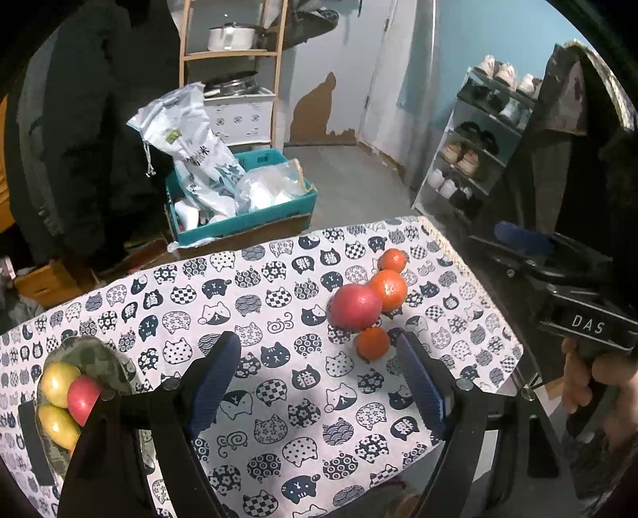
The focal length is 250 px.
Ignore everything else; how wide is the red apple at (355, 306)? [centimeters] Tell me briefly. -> For the red apple at (355, 306), the width is 7.1 cm.
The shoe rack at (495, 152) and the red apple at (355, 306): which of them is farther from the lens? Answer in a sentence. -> Of the pair the shoe rack at (495, 152) and the red apple at (355, 306), the one farther out is the shoe rack.
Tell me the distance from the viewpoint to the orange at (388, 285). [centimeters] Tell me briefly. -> The orange at (388, 285) sits 36.7 cm from the camera.
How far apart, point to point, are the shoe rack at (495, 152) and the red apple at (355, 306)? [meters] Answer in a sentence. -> The distance of the shoe rack at (495, 152) from the red apple at (355, 306) is about 1.064 m.
